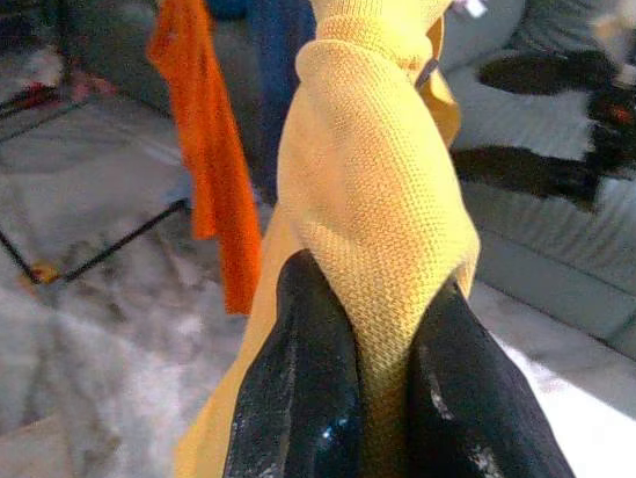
[request] Tell me which of point (371, 320) and point (16, 256) is more distant from the lens.
[reply] Point (16, 256).
[request] Give me the direct distance from point (156, 448) to the shirt near (378, 195).
[reply] roughly 900mm
[request] How far does the shirt near (378, 195) lie from the point of view of this shot?
[reply] Somewhere near 75mm.
[request] Let me know the depth of point (378, 259).
[reply] Roughly 69mm.
[request] What's the distance to point (416, 57) from the camera position?
[reply] Roughly 107mm from the viewpoint.
[request] Q: distance between point (378, 259) and point (16, 256)?
[reply] Close to 1070mm.
[request] Determine the distance from point (416, 57) to point (415, 323).
[reply] 68mm
